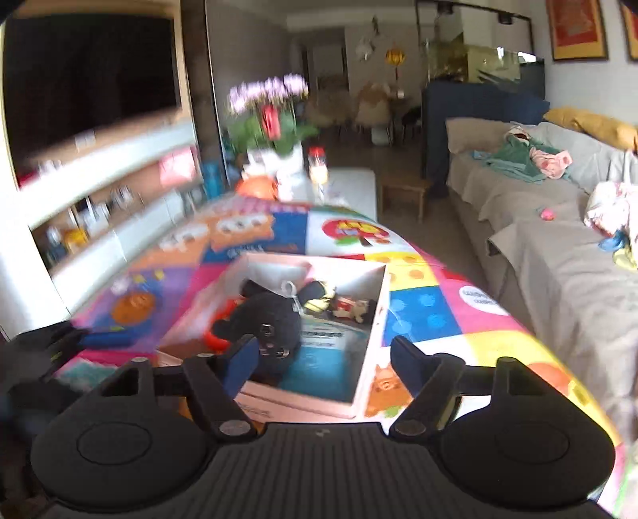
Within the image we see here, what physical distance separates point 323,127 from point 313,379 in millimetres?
4159

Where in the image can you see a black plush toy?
(270,323)

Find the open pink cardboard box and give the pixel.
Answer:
(371, 319)

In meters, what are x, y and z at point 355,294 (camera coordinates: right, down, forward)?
(0.040, 0.032, 0.361)

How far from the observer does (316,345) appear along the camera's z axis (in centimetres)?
27.4

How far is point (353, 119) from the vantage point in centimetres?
354.3

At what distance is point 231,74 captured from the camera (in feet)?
9.20

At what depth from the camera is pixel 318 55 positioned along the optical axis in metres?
4.45

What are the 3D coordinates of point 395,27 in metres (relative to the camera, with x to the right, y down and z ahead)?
(1.217, -4.029, 3.664)

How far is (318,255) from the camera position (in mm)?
489

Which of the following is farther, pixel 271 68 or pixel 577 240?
pixel 271 68

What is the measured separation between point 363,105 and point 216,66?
6.083ft

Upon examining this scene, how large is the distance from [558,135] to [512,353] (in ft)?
5.64

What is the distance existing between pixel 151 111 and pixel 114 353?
88.00 inches

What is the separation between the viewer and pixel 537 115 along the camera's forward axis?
1.48 meters

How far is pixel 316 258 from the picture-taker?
367 mm

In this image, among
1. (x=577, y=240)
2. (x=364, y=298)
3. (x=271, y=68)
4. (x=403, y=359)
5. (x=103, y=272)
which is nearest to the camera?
(x=403, y=359)

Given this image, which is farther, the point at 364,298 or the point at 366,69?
the point at 366,69

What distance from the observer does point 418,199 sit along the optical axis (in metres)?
1.75
